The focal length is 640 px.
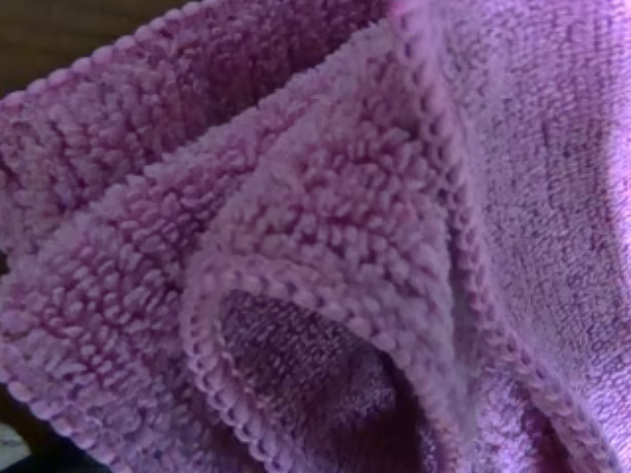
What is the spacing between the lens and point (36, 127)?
0.089 metres

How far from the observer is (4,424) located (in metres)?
0.096

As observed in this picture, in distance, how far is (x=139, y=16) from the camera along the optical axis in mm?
97

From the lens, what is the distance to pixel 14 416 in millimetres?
97

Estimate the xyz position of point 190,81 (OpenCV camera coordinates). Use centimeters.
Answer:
(-1.7, -2.2, 9.5)

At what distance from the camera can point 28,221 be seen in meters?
0.091

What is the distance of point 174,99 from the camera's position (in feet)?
0.311

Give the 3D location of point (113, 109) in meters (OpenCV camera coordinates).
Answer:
(-0.027, -0.017, 0.092)

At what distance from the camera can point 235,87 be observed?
9.8cm

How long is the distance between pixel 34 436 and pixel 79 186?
0.121ft

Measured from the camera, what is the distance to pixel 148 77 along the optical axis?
9.3 cm

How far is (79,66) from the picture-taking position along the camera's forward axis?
0.296 ft

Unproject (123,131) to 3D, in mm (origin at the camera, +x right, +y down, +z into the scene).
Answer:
(-26, -14, 93)
